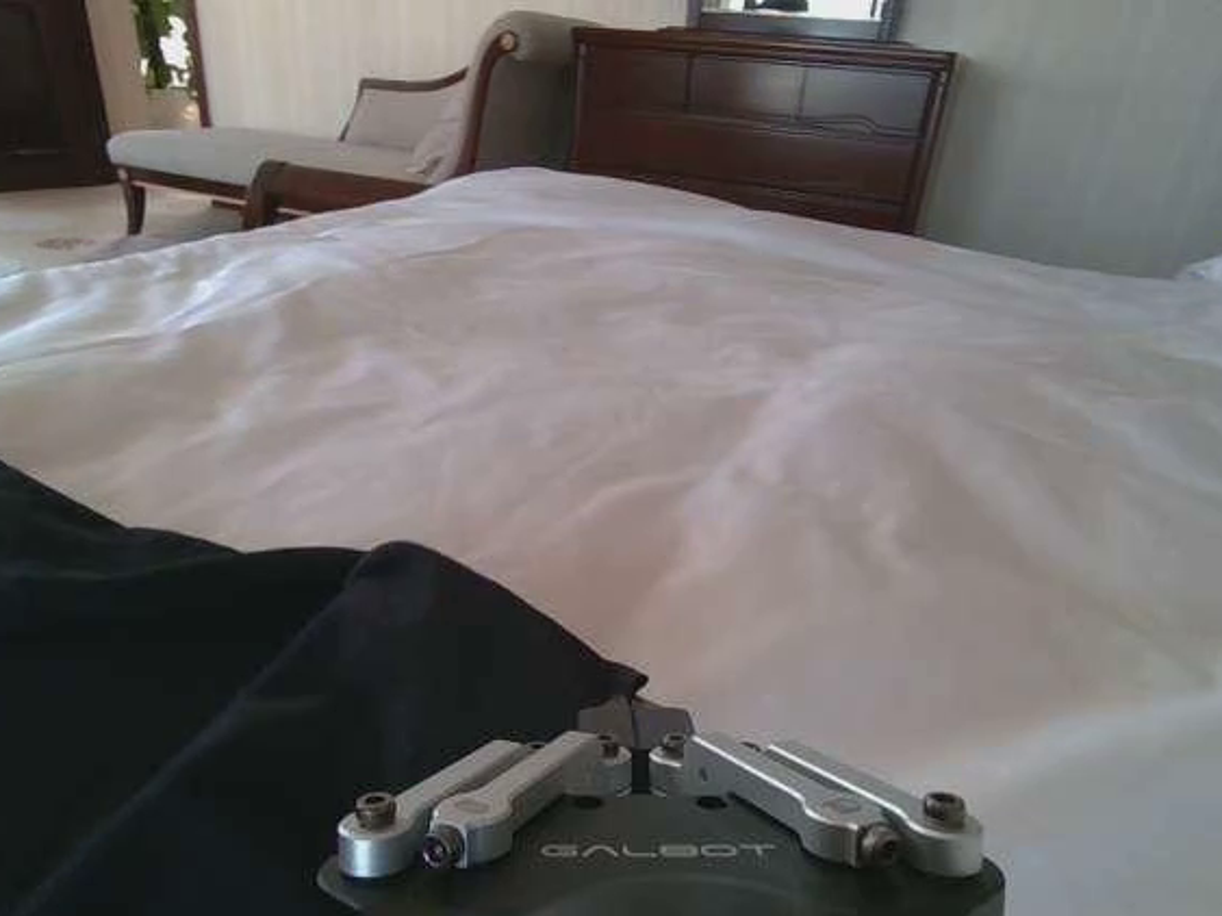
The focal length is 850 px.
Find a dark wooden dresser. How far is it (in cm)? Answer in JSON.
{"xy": [810, 129], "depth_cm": 250.4}
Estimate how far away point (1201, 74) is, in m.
2.441
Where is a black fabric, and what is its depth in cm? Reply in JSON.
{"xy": [150, 717], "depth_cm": 27.3}
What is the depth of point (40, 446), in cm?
41.8
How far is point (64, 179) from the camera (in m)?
4.294
